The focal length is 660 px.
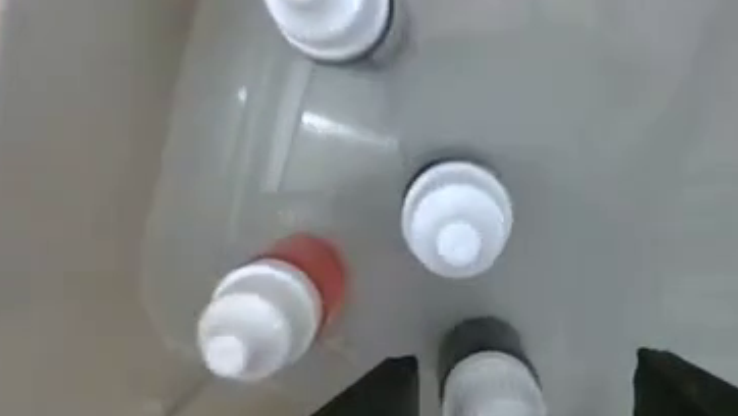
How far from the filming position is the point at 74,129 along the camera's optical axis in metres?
0.144

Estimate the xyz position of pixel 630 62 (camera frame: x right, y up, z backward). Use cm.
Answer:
(5.1, 2.8, -12.5)

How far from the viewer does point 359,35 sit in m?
0.100

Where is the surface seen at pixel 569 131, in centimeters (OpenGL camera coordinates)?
(4.0, 1.5, -12.9)

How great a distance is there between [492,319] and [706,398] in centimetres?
6.1

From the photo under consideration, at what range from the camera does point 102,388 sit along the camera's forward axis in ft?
0.504

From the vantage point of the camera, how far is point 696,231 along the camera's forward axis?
127mm

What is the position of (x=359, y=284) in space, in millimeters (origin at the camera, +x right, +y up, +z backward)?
(-1, -16, -140)

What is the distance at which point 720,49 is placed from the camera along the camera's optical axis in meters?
0.122

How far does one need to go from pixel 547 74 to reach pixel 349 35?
4.8 cm

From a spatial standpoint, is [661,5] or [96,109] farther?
[96,109]

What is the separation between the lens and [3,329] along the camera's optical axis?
0.508 ft

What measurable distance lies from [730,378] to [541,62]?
0.078 m

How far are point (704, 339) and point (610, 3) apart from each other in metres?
0.071

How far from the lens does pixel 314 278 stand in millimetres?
114

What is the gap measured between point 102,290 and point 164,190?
27 mm

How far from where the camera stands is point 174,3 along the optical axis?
0.451 feet

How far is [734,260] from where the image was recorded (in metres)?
0.126

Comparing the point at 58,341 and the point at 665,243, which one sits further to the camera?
the point at 58,341

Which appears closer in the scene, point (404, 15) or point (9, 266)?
point (404, 15)

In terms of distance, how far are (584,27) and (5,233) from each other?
12.7 cm
